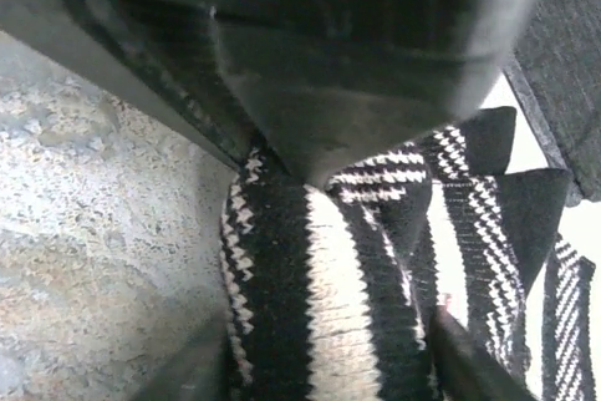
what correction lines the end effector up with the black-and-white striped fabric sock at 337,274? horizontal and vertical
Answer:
1 mm to the right, 22 mm up
